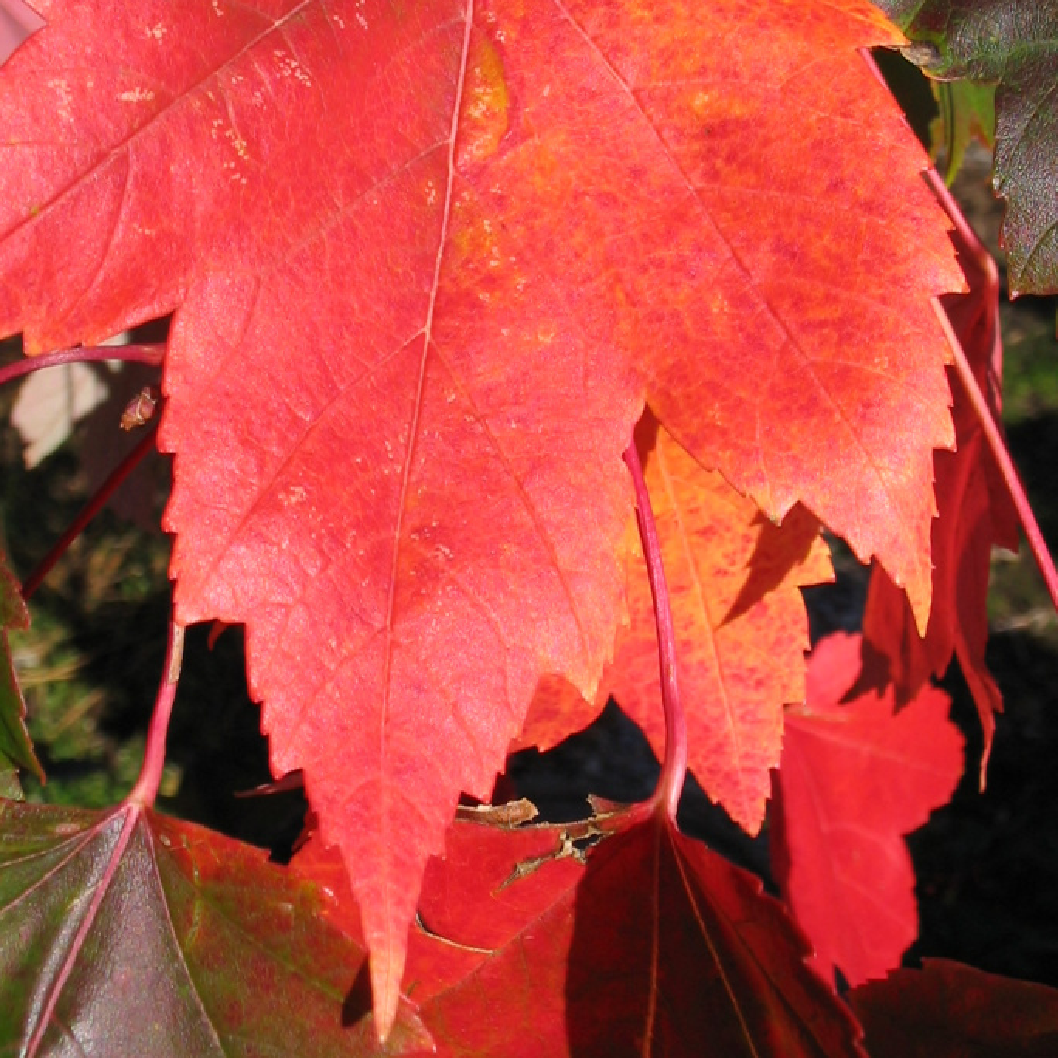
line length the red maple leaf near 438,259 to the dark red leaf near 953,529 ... 7.1 cm
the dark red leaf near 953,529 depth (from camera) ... 18.8 cm
